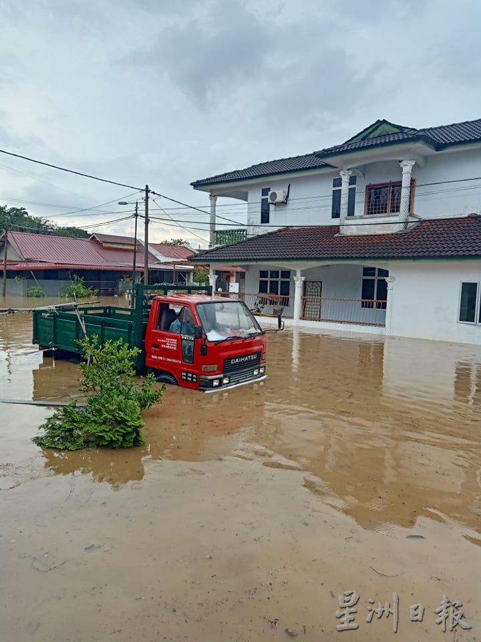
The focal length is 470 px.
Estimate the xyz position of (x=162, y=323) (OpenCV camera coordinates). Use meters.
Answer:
(-1.47, 0.04, 8.73)

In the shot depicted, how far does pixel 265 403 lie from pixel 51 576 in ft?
16.6

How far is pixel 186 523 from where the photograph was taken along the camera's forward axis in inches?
160

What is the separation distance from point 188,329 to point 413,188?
1539 centimetres

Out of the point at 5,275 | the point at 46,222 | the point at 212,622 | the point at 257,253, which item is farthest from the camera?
the point at 46,222

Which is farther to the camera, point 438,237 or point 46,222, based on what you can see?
point 46,222

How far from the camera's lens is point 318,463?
18.0ft

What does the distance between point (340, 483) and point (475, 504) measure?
1.30 meters

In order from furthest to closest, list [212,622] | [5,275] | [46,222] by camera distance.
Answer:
1. [46,222]
2. [5,275]
3. [212,622]

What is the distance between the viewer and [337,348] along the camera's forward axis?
14.7 metres

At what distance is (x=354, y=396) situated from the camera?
28.4 feet

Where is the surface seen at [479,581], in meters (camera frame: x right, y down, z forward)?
(1.72, 1.87, 3.35)

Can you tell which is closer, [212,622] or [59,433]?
[212,622]

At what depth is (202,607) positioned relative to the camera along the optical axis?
303 cm

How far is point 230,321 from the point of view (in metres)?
8.66

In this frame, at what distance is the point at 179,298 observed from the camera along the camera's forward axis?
861 centimetres

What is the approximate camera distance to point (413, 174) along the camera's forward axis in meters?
19.8

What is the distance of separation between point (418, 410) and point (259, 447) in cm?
327

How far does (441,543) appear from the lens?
3.85 m

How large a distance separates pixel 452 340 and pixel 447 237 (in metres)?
3.76

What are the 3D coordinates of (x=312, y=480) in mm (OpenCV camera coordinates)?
(780, 1714, 5016)

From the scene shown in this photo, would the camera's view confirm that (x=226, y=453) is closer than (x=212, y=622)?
No

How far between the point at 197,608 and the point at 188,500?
1527 mm
